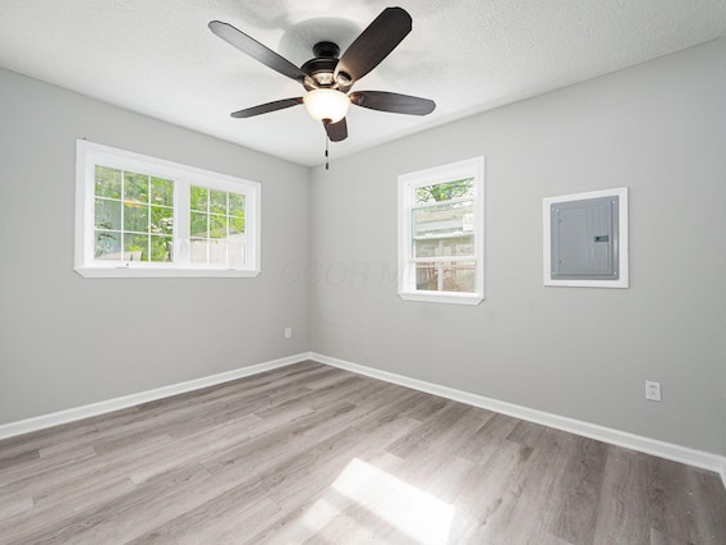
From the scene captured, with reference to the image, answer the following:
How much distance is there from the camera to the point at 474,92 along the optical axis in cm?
270

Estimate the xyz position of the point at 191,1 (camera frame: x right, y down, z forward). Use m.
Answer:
(-0.90, -1.42, 1.81)

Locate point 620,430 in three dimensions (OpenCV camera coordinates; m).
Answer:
(1.75, 1.07, 2.37)

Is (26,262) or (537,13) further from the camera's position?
(26,262)

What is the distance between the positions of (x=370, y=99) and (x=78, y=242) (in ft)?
8.17

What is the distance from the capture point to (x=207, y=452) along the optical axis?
2270mm

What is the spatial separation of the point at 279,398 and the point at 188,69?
273cm

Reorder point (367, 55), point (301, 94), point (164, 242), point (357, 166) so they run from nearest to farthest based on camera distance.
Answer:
point (367, 55)
point (301, 94)
point (164, 242)
point (357, 166)

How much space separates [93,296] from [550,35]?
373 cm

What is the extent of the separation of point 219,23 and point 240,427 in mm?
2535

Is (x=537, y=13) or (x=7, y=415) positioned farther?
(x=7, y=415)

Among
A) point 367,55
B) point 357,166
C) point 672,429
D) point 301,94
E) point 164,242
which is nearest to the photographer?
point 367,55

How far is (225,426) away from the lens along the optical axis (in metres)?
2.64

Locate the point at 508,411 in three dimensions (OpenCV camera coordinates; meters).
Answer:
(1.20, 1.15, 2.88)

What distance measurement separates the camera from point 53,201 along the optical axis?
2.59 m

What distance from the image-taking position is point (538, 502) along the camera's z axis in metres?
1.80

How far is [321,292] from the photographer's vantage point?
4469 mm

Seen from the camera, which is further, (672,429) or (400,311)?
(400,311)

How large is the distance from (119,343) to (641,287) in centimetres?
400

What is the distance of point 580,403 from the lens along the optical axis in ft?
8.31

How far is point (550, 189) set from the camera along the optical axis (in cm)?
267

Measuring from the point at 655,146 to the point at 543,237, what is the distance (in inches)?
33.5

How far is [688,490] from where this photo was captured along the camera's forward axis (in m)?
1.88
